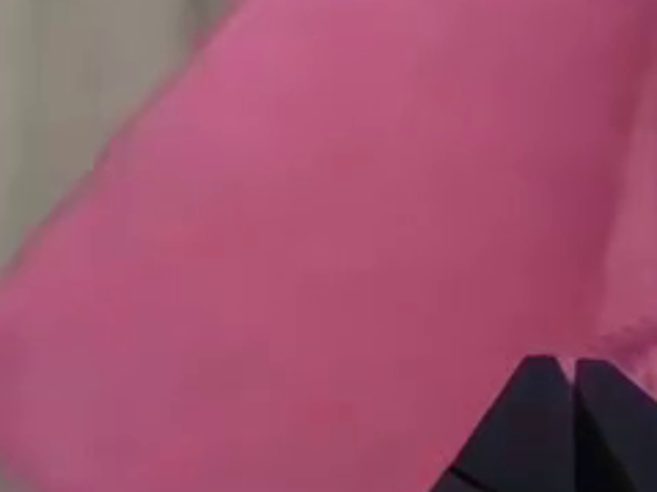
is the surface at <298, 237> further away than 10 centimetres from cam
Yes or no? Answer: Yes
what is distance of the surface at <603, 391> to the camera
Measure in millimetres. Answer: Looking through the camera, the surface at <603, 391> is about 91 millimetres away.
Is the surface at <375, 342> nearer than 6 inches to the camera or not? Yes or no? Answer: No
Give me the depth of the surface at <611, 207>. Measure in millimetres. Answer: The surface at <611, 207> appears at a camera distance of 258 millimetres.
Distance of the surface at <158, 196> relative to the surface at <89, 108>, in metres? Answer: The surface at <89, 108> and the surface at <158, 196> sit about 0.036 metres from each other.
